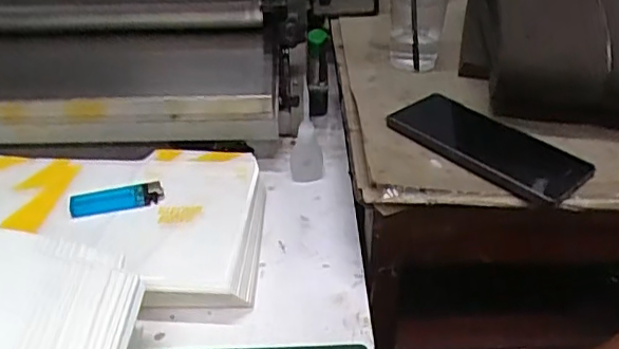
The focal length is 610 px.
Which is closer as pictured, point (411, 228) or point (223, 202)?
point (411, 228)

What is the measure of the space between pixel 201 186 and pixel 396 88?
236mm

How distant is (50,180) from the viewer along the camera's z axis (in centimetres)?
59.1

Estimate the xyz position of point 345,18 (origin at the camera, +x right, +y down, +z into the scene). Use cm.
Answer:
(5.8, -24.8, 96.4)

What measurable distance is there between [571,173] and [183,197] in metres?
0.370

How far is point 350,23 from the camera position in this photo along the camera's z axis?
99.4 cm

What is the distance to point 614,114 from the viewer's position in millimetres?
588

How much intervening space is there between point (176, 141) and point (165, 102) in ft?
0.182

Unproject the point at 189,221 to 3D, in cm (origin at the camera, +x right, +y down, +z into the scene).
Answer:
(-10.8, 4.2, 54.4)

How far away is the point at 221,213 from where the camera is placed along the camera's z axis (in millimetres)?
555

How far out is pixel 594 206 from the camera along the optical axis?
0.483m

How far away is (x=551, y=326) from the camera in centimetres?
88.2

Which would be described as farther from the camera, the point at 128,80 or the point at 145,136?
the point at 128,80

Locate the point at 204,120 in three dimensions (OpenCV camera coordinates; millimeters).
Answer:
(-113, -58, 648)

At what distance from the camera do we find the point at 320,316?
0.492 meters

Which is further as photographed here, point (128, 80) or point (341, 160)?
point (128, 80)

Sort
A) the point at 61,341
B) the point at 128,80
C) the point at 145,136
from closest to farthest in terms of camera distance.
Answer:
1. the point at 61,341
2. the point at 145,136
3. the point at 128,80

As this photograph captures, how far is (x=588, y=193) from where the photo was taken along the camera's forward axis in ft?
1.586

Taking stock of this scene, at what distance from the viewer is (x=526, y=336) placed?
2.991 feet

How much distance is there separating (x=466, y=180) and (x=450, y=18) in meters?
0.308

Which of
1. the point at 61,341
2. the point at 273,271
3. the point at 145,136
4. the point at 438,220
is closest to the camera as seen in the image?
the point at 61,341

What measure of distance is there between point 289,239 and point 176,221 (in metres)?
0.107

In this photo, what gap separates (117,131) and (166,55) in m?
0.159
